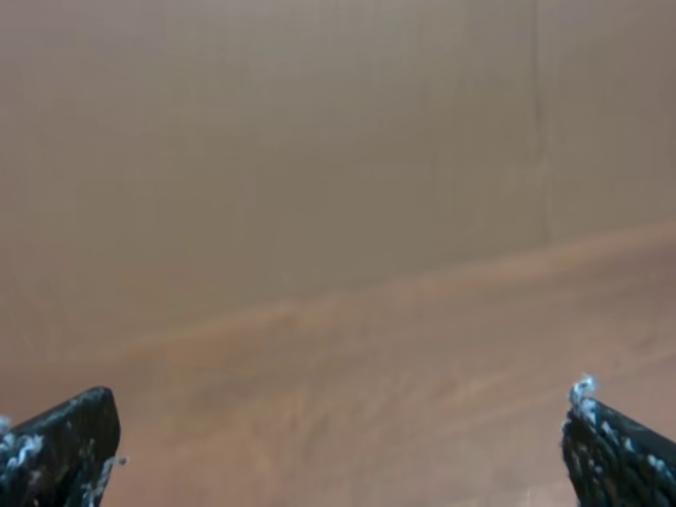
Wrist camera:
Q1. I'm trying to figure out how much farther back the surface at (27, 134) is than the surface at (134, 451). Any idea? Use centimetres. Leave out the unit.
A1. 15.6

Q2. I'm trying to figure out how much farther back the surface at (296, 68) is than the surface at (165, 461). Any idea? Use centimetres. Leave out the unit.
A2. 16.3

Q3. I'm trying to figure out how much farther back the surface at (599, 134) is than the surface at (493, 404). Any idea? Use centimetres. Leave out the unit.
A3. 23.2

